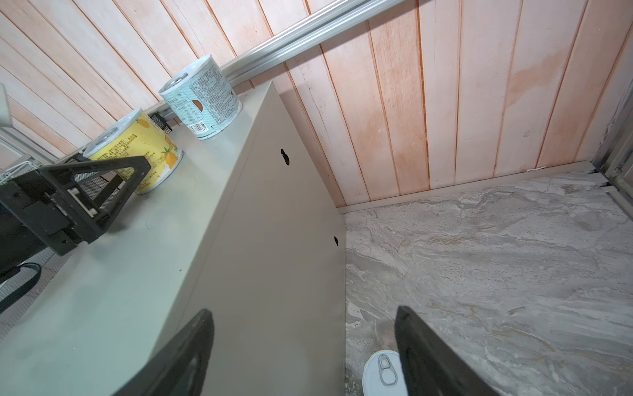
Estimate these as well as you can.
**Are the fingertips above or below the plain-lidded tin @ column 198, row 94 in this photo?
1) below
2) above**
1

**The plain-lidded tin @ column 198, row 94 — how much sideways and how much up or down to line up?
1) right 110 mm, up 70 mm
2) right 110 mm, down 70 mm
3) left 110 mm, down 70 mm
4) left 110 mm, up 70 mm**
4

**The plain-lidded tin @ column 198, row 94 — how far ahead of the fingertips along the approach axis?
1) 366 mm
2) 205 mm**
2

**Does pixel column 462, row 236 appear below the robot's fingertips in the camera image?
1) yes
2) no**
2

